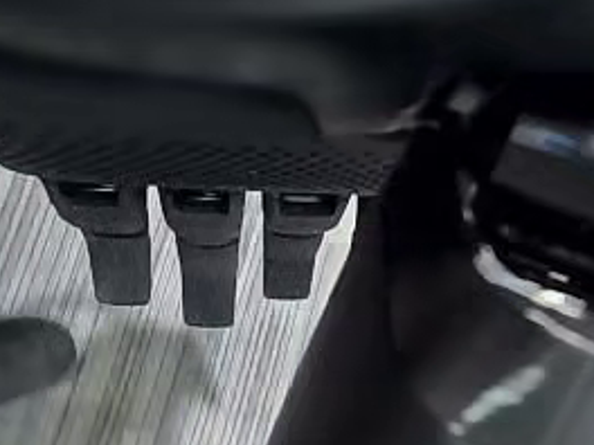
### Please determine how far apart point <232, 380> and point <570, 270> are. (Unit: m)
Around 0.607 m

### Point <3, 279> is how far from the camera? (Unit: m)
Around 0.572 m

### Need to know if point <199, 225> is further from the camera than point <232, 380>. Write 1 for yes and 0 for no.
0

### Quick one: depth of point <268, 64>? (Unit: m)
Around 0.064 m

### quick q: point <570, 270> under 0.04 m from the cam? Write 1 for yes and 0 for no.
0

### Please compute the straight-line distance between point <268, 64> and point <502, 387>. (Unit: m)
Around 0.035 m

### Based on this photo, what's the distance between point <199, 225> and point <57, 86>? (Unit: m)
Around 0.069 m

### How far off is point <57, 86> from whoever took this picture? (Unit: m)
Around 0.066 m

